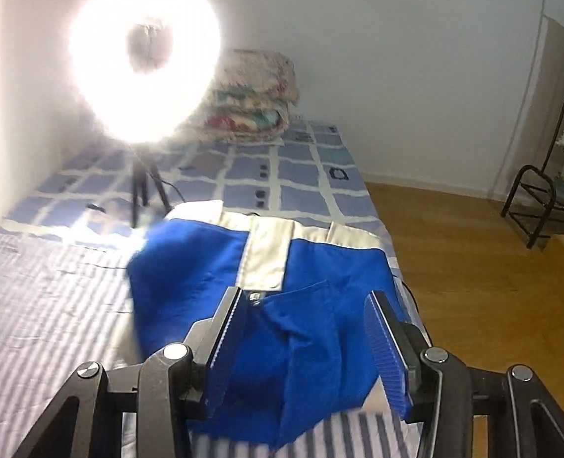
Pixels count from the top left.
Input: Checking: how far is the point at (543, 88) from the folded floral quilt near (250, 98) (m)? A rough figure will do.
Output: 1.86 m
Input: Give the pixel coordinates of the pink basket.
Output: no pink basket in this image
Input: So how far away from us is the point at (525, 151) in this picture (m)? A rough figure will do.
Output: 1.54 m
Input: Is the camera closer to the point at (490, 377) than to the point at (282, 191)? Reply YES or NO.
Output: YES
